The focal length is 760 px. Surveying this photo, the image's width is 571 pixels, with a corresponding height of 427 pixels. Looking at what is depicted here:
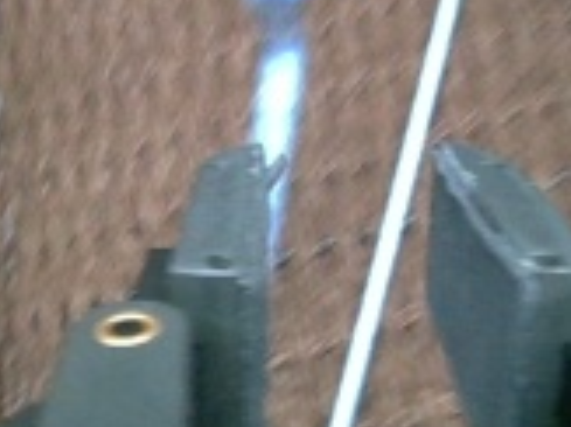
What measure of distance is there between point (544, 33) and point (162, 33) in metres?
0.13

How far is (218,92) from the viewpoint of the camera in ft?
0.83

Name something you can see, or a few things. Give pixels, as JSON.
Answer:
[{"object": "hanger", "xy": [415, 155]}]

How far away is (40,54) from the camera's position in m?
0.27

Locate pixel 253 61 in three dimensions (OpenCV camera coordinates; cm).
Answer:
(-1.1, -5.2, 25.4)

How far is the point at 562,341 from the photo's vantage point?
0.08m

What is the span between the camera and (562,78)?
235mm

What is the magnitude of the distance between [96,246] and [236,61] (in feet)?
0.25

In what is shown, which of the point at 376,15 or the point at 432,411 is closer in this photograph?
the point at 432,411

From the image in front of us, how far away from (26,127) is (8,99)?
0.57 inches

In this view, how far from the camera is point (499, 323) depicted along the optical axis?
0.08 metres

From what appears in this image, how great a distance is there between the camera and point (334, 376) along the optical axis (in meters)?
0.22

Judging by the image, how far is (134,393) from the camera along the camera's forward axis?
0.06 m

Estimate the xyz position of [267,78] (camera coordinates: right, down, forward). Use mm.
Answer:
(-6, -45, 251)

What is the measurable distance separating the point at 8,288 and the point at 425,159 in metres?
0.14

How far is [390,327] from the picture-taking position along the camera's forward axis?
21.9 cm

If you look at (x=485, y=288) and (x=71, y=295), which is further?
(x=71, y=295)
